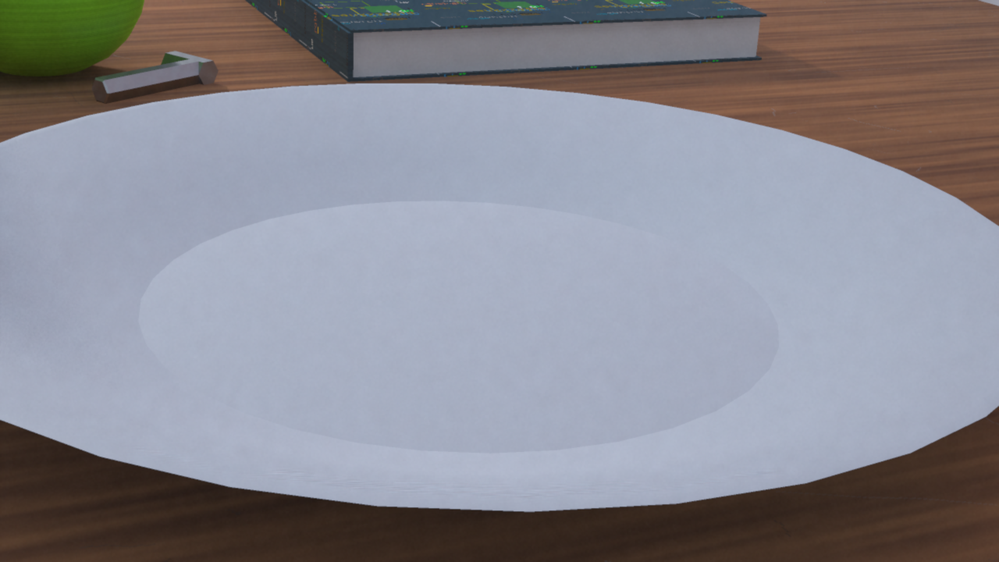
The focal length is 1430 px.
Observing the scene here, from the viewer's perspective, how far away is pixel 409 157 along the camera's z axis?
0.381 m

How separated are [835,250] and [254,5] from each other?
0.353m

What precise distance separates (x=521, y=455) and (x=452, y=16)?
0.308m

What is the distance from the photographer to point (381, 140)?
385 mm

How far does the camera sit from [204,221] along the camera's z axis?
0.339 meters

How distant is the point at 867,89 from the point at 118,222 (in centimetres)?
30.3

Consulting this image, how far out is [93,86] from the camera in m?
0.455

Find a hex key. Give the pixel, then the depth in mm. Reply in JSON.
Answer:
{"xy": [155, 78], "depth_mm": 466}

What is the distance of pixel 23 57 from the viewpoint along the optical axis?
459 mm

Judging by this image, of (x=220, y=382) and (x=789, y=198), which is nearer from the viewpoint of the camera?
(x=220, y=382)

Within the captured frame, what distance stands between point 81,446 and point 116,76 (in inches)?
10.91

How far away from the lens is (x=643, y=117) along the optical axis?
392mm

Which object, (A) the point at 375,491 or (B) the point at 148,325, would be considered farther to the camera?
(B) the point at 148,325

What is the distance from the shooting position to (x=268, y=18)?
58.8cm

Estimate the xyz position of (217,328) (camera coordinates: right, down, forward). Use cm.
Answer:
(-5.7, 0.9, 28.7)

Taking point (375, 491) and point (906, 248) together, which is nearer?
point (375, 491)

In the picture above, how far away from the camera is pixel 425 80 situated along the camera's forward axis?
503 millimetres

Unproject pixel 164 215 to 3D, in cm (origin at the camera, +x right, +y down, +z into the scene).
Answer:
(-7.9, -1.5, 33.5)
